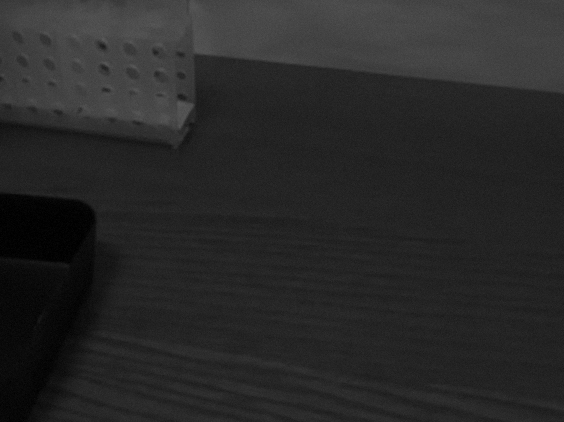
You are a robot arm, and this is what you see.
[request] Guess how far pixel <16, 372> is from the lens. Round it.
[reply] Pixel <16, 372> sits about 11 inches away.
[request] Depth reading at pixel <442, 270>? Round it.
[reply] About 15 inches.
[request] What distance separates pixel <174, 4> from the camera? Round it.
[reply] 25 inches.
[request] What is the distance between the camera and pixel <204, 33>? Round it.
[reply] It's about 25 inches away.
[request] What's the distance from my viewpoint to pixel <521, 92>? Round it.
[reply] Depth: 24 inches.
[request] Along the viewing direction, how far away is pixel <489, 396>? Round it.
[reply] Its depth is about 12 inches.
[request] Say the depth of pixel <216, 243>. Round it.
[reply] Estimated at 16 inches.
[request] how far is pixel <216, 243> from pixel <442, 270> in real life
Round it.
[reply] It comes to 6 inches.
